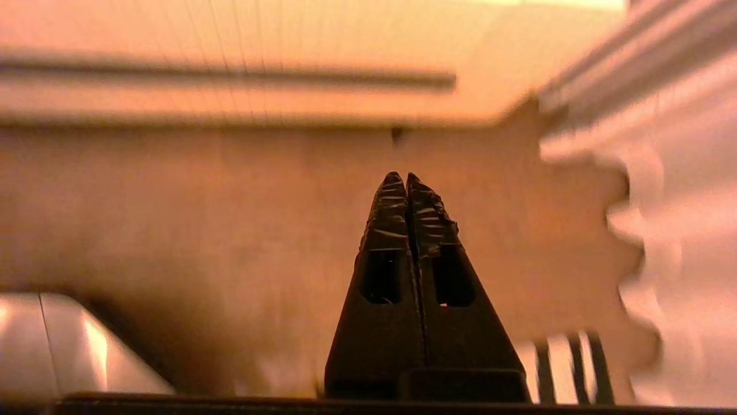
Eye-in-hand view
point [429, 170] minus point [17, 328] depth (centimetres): 39.2
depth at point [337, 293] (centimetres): 68.0
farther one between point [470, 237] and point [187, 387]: point [470, 237]
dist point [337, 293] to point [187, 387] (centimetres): 28.8
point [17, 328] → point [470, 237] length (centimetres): 68.1
